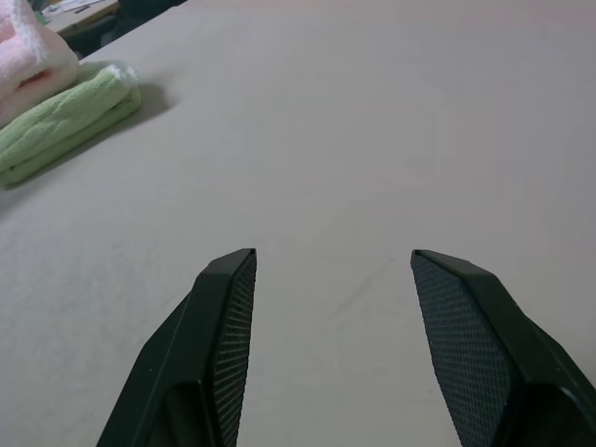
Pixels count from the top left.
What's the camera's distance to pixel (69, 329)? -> about 0.223 m
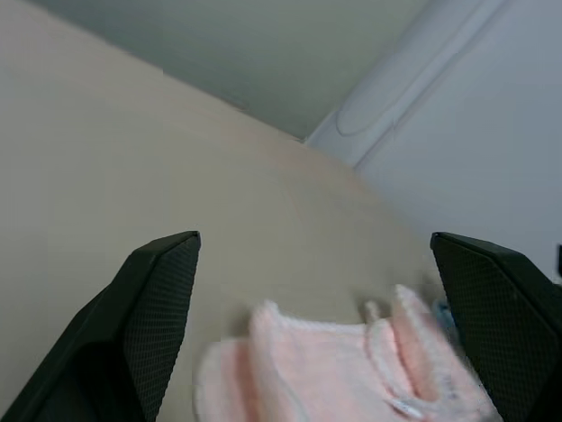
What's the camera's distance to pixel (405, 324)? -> about 0.345 m
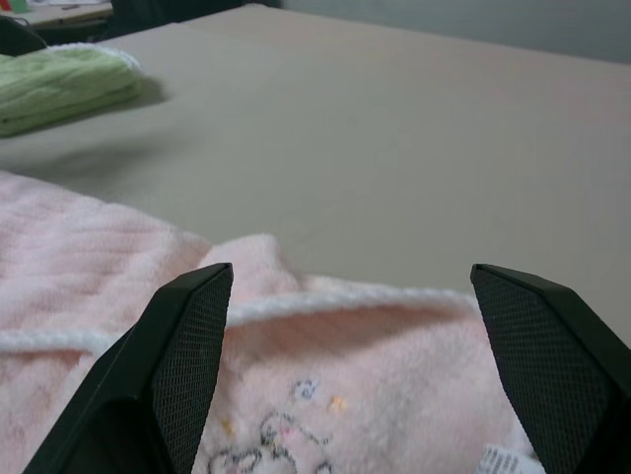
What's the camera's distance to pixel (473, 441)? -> about 0.131 m
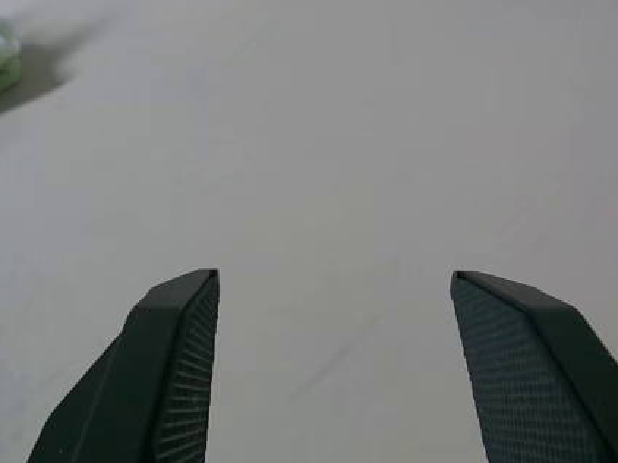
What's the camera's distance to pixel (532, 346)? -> about 0.074 m
